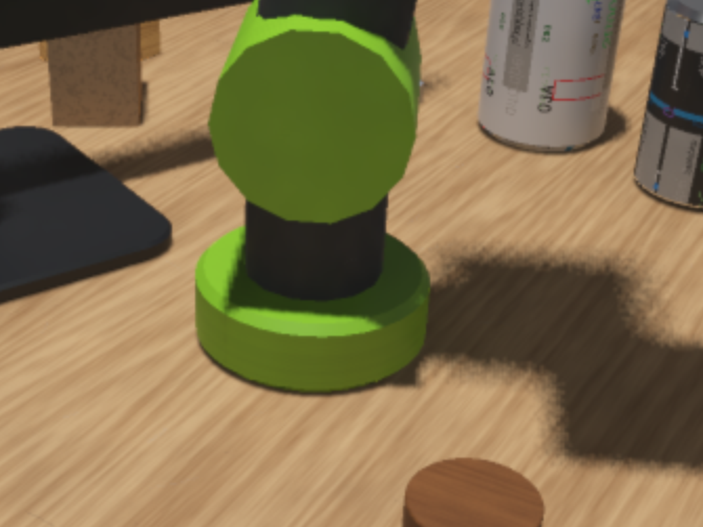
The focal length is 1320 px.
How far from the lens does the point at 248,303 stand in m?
0.56

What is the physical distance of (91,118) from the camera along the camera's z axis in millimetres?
800

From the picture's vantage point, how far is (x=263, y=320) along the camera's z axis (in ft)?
1.82

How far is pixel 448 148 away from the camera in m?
0.80

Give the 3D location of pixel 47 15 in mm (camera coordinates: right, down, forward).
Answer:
(-152, -123, 662)

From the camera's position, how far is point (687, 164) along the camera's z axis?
73.3 cm

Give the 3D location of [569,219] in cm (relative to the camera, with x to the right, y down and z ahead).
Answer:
(12.0, -2.4, 72.9)

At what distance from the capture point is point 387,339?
22.29 inches

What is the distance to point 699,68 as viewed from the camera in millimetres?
708

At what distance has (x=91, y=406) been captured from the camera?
1.810ft

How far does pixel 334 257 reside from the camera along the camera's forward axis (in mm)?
561
